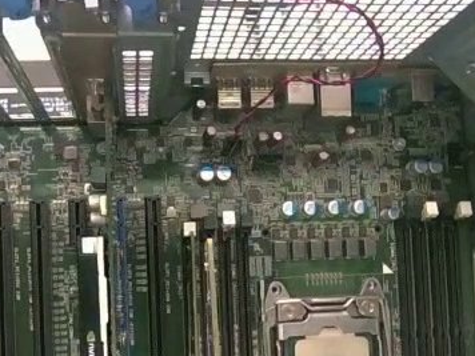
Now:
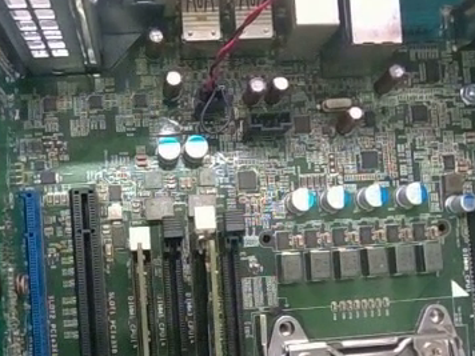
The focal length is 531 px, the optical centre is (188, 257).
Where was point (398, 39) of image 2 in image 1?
[349, 113]
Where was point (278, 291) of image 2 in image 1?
[271, 265]
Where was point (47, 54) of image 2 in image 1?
[135, 114]
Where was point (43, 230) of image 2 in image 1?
[125, 222]
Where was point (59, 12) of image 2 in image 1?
[152, 93]
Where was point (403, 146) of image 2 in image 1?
[354, 176]
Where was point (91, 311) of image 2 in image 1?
[157, 274]
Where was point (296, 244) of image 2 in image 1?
[284, 236]
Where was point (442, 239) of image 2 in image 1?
[377, 236]
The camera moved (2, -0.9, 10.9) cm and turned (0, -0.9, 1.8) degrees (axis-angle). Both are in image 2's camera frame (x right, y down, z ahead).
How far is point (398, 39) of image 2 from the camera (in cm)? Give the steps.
Same point in image 1: (349, 113)
Lens distortion: small
With the camera's turn undone = (349, 113) rotated by (0, 0.9, -1.8) degrees = (354, 107)
Disparity in y = 107 - 39 = 68 px
Pixels from centre = 107 - 257 = -150 px
Depth = (focal length * move down - pixels from centre * move ahead) / disparity = (531 * (-0.9) - (-150) * 10.9) / 68 = (-477.9 - (-1635)) / 68 = 1157.1 / 68 = 17.0 cm
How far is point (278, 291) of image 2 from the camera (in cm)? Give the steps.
Same point in image 1: (271, 265)
Lens distortion: small
With the camera's turn undone = (271, 265) rotated by (0, 0.9, -1.8) degrees = (280, 262)
Disparity in y = 262 - 291 = -29 px
Pixels from centre = 262 - 257 = 5 px
Depth = (focal length * move down - pixels from centre * move ahead) / disparity = (531 * (-0.9) - 5 * 10.9) / (-29) = (-477.9 - 54.5) / (-29) = -532.4 / (-29) = 18.4 cm
